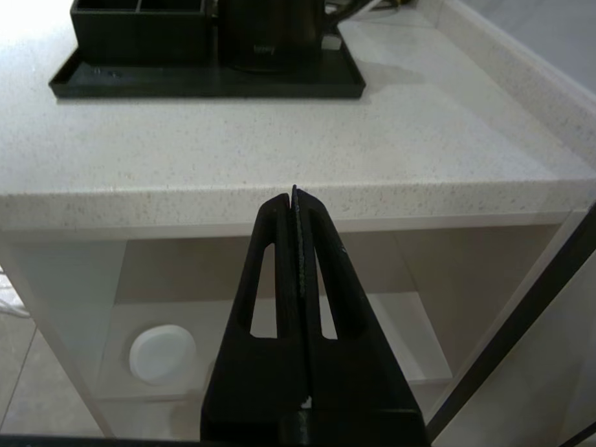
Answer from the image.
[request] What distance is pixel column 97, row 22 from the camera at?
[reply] 0.476 m.
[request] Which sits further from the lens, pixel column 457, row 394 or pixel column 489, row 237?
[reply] Pixel column 457, row 394.
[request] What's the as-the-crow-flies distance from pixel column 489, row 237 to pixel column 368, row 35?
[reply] 0.333 m.
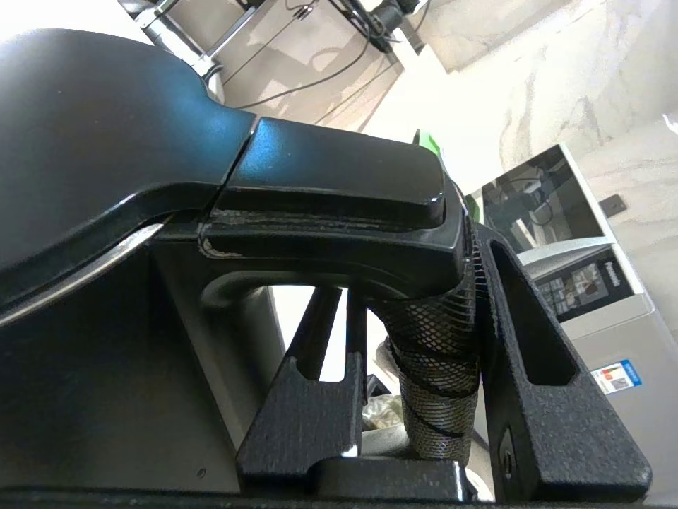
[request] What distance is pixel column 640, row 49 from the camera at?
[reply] 1.284 m.
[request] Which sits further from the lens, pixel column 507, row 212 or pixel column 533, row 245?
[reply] Pixel column 507, row 212.
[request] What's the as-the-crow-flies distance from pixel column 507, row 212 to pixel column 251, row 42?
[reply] 0.970 m.
